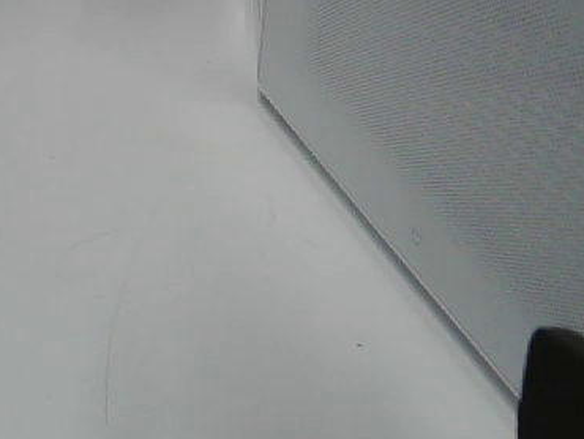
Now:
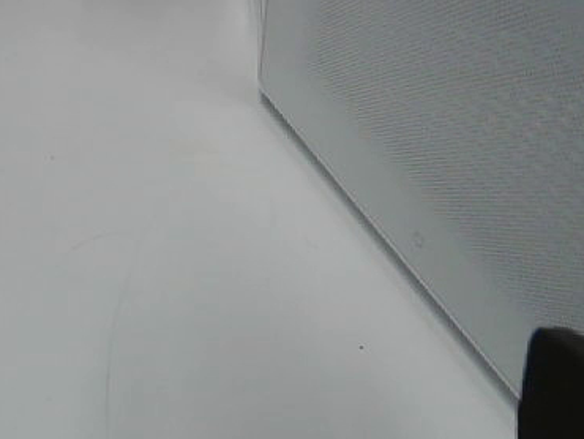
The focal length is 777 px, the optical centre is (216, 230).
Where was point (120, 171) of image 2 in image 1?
[119, 170]
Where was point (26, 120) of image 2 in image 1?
[25, 120]
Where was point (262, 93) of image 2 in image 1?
[262, 94]
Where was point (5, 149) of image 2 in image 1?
[4, 148]
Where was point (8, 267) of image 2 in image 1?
[7, 266]
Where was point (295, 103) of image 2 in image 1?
[294, 102]
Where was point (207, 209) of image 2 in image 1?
[206, 208]
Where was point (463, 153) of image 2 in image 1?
[460, 152]
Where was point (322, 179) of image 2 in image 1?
[321, 178]
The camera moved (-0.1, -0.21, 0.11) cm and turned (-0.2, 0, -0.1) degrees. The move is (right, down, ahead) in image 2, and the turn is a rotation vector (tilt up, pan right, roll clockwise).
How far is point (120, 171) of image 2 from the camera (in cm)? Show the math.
Match in image 1: (119, 170)
Lens distortion: small
With the camera's turn undone = (119, 170) rotated by (0.2, 0, 0.1) degrees = (119, 167)
Shift in y = 167 − 171 = -4 px, too small to triangulate
Depth ≈ 50.2 cm
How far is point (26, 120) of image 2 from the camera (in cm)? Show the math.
Match in image 1: (25, 120)
Lens distortion: small
With the camera's turn undone = (25, 120) rotated by (0.2, 0, 0.1) degrees = (25, 117)
Shift in y = 117 − 120 = -3 px, too small to triangulate
Depth ≈ 53.1 cm
